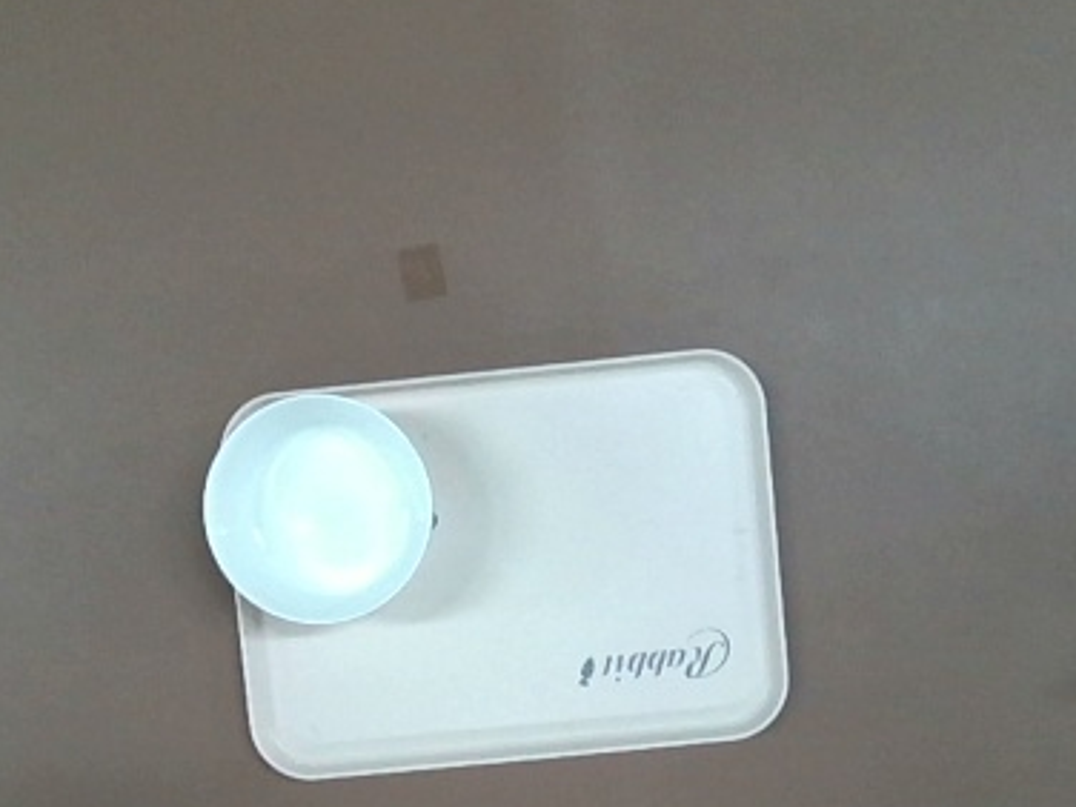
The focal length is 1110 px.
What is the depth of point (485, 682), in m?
0.633
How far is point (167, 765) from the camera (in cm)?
64.0
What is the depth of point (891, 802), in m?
0.632
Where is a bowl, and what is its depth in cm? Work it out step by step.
Location: (316, 485)
Endpoints: (204, 509), (430, 509)
Apparent size = 430 - 204 = 226 px
Physical size ≈ 11.9 cm
Depth = focal length · physical size / apparent size = 1110 · 11.9 / 226 = 58.4 cm
